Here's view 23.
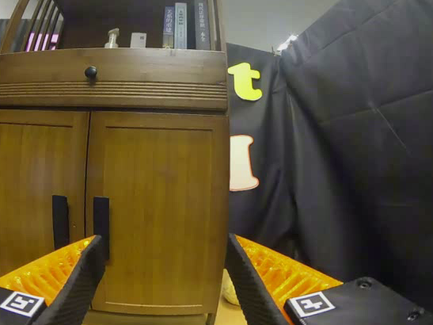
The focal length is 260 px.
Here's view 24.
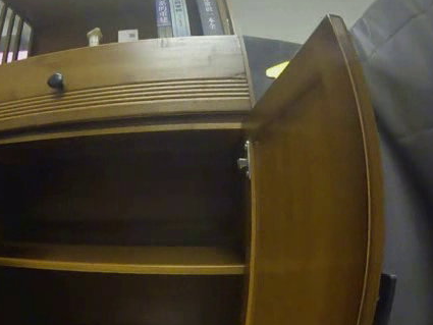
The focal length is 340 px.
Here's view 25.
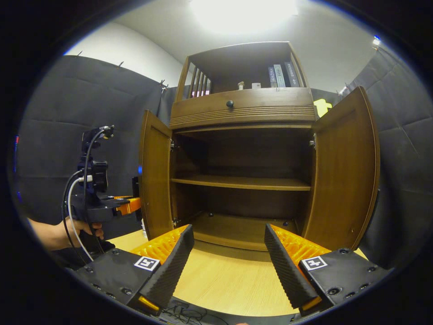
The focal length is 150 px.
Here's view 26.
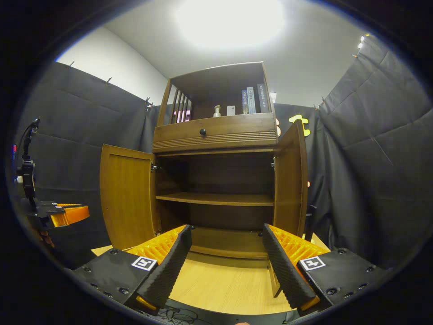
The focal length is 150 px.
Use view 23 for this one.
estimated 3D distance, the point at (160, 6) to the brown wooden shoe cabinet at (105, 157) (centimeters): 71.6
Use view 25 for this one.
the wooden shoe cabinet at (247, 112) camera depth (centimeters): 46.1
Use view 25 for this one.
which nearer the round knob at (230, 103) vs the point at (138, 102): round knob at (230, 103)
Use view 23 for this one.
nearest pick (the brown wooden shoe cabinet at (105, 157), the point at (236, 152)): brown wooden shoe cabinet at (105, 157)
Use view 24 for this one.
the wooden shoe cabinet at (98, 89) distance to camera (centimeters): 46.5
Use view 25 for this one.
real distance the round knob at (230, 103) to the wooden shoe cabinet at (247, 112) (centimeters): 7.1
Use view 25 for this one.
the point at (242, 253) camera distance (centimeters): 53.7
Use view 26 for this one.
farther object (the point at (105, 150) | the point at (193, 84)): point at (193, 84)
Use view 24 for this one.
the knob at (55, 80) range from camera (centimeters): 44.8
